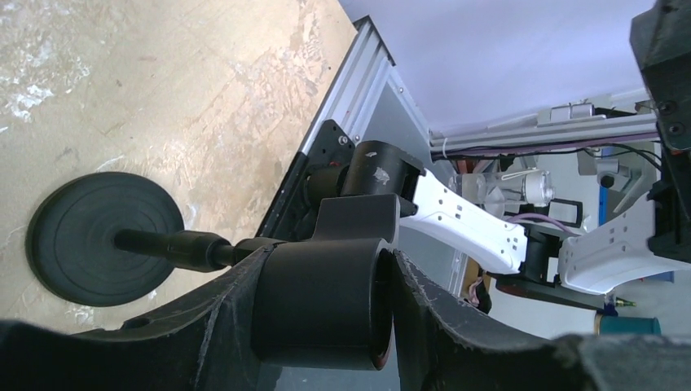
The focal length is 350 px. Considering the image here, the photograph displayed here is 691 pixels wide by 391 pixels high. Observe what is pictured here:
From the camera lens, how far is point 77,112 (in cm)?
27.7

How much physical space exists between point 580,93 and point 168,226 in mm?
628

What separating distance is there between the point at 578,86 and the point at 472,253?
346 millimetres

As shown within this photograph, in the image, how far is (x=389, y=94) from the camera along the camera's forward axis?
623mm

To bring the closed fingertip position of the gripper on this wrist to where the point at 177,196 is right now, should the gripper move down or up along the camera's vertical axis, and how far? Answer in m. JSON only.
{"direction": "up", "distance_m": 0.026}

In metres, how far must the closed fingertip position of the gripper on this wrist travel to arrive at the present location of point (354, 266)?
0.030

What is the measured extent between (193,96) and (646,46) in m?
0.352

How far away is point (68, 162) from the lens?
0.272m

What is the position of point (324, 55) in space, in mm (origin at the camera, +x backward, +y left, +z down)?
(-502, 38, -205)

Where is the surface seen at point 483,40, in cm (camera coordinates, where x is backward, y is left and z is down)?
(-53.6, -20.5, -24.4)

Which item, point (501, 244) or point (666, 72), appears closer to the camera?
point (666, 72)

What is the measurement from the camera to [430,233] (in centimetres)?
41.5

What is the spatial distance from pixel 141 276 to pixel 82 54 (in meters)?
0.188

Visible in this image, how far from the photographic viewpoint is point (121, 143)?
30.1 cm

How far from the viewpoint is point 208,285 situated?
0.329ft

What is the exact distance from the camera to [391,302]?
4.75 inches

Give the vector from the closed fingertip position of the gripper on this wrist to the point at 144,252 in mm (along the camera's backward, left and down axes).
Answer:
(-105, 142, 15)

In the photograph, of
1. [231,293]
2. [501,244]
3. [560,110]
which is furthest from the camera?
[560,110]

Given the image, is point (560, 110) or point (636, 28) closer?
point (636, 28)

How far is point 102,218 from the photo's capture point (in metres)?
0.280

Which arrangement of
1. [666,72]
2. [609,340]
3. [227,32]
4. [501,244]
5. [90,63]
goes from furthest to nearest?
1. [501,244]
2. [227,32]
3. [90,63]
4. [666,72]
5. [609,340]

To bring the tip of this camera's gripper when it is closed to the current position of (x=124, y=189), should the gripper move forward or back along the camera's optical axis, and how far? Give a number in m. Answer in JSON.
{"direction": "forward", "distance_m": 0.145}

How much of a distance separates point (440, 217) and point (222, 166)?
0.245m

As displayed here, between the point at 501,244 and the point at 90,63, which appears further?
the point at 501,244

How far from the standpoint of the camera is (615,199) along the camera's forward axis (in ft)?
2.368

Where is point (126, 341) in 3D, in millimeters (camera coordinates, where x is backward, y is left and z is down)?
(-47, 30, 19)

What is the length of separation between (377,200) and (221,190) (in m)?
0.254
